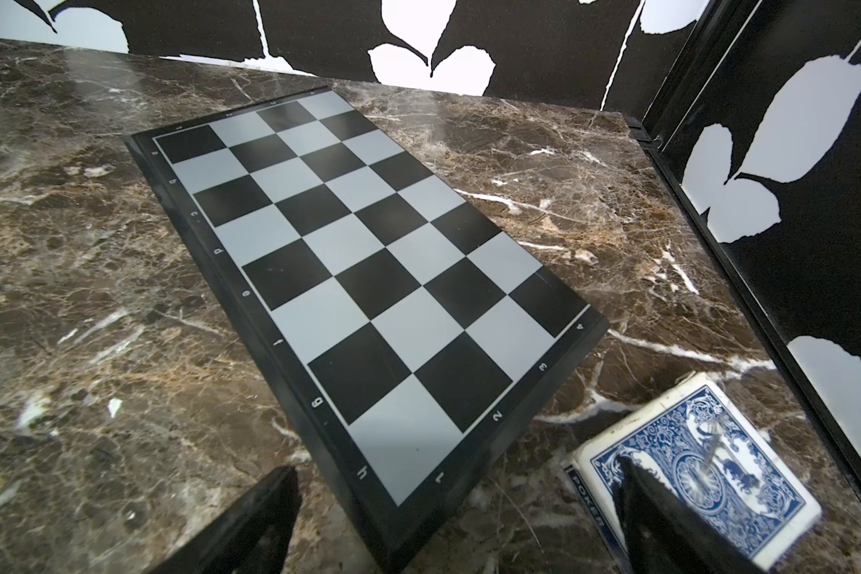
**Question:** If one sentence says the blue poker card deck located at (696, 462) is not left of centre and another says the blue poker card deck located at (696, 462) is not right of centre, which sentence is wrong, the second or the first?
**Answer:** The second

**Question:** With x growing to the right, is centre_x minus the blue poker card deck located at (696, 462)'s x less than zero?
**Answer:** Yes

